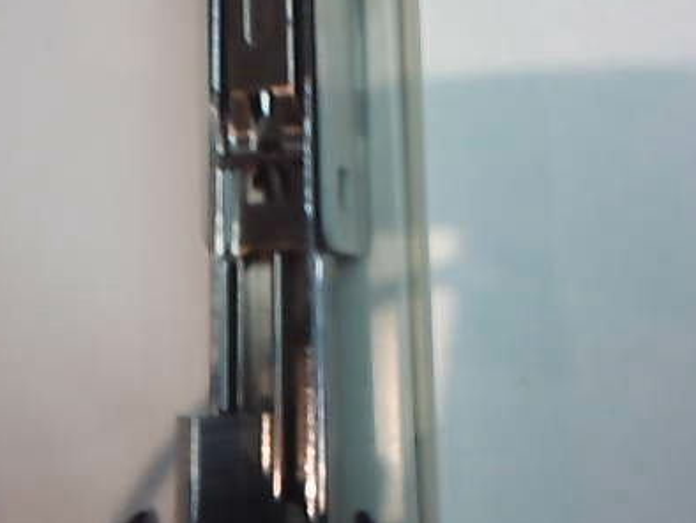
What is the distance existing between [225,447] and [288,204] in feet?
0.11

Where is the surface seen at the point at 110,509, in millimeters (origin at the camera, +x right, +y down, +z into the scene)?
(-44, 46, 150)

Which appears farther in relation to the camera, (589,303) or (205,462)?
(589,303)

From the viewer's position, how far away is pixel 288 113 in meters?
0.11

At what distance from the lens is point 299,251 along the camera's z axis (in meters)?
0.11

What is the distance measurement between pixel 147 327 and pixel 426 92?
66 millimetres

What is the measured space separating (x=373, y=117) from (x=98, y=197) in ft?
0.19

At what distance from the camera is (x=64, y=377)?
0.15 m

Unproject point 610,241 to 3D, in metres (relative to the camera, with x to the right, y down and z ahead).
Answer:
(0.042, -0.003, 0.130)

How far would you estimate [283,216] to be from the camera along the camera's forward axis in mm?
112

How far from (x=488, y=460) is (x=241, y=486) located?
0.157 feet

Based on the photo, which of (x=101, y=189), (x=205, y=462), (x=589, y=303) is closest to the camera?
(x=205, y=462)

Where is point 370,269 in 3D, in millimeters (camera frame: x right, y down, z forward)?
(4, 1, 131)

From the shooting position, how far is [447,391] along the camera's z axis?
0.447 ft

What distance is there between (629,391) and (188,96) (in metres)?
0.09

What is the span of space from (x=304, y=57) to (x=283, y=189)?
0.02 meters

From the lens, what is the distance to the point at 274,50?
11.2cm

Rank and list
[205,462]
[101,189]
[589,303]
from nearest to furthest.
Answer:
[205,462], [589,303], [101,189]

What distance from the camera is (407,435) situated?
0.13 m

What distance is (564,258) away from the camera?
0.13 m

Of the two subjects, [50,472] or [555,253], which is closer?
[555,253]

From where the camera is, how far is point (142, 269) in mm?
149

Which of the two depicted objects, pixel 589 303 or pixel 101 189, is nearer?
pixel 589 303
